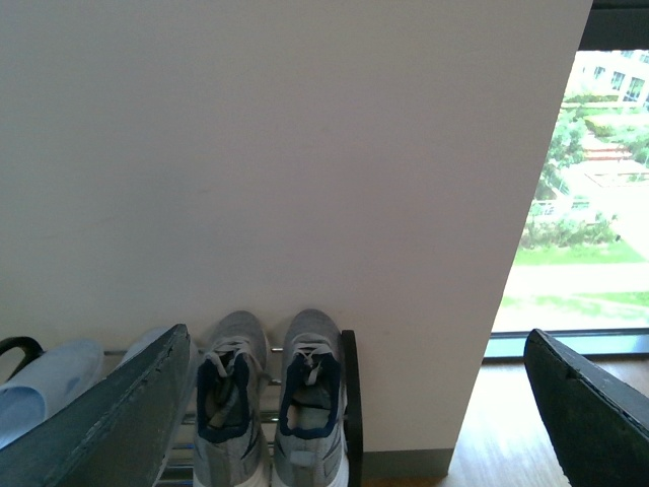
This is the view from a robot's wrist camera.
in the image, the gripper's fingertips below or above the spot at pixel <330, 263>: Below.
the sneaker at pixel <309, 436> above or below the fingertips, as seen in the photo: Below.
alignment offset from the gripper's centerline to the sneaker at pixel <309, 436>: 2.5cm left and 32.9cm down.
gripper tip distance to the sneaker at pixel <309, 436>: 38.7cm.
